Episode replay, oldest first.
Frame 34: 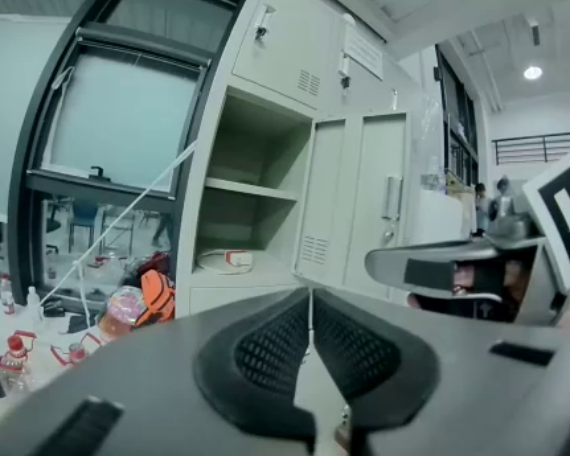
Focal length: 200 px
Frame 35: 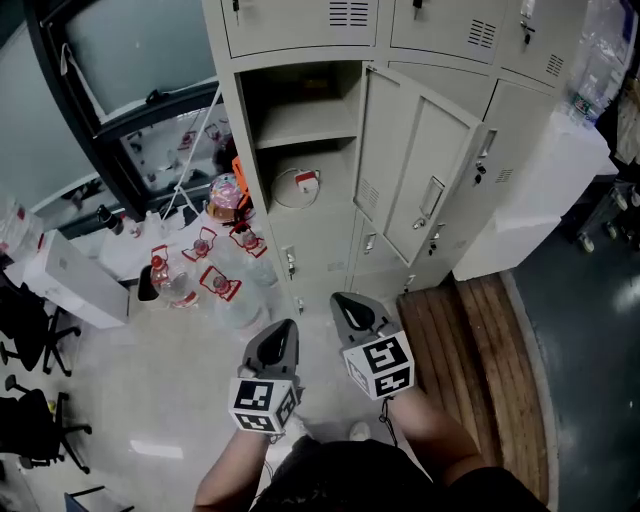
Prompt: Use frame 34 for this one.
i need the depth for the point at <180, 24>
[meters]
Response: About 0.844 m.

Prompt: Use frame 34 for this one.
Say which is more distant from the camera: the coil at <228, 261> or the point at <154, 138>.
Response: I'd go with the point at <154, 138>.

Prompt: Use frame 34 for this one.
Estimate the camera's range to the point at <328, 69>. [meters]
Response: It's about 0.478 m away.

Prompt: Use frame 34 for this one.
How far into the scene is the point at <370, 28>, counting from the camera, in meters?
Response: Approximately 1.111 m.

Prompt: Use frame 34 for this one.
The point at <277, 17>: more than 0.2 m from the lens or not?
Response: yes

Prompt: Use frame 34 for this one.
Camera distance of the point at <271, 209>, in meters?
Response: 0.729 m.

